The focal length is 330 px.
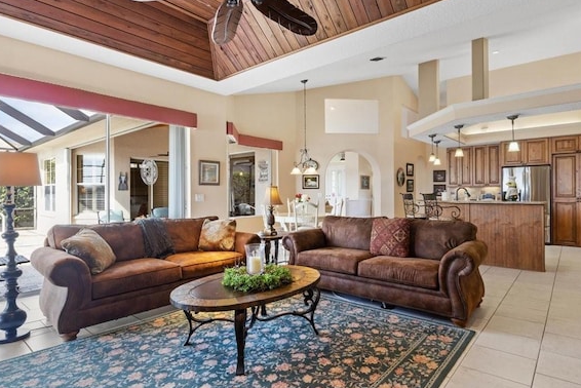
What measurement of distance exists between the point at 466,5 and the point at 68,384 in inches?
177

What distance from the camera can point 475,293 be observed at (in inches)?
125

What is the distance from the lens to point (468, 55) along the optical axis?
6293mm

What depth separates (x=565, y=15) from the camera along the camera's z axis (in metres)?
4.67

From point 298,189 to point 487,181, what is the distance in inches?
191

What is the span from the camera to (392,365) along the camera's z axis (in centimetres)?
232

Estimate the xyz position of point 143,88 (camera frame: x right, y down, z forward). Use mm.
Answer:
(-2101, -1507, 4779)

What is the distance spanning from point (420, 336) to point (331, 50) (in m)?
3.41

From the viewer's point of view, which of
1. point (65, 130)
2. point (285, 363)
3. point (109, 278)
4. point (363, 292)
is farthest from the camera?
point (65, 130)

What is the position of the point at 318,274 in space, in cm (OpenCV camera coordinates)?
(25, 71, 294)

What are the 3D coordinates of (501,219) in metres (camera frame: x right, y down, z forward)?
(3.48, 0.41, 5.36)

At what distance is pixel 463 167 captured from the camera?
8.73 m

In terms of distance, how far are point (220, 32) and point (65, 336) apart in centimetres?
286

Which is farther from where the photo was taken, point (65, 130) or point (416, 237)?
point (65, 130)

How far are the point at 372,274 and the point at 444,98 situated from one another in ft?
24.5

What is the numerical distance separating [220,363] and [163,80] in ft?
13.7

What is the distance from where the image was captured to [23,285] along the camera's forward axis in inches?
169

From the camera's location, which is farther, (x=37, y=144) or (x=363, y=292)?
(x=37, y=144)

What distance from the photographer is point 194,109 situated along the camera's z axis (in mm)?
5449

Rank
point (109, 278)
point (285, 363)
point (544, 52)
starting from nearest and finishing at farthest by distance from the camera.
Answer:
1. point (285, 363)
2. point (109, 278)
3. point (544, 52)

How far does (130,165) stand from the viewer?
5666 millimetres

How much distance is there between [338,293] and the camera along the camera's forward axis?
12.9 ft
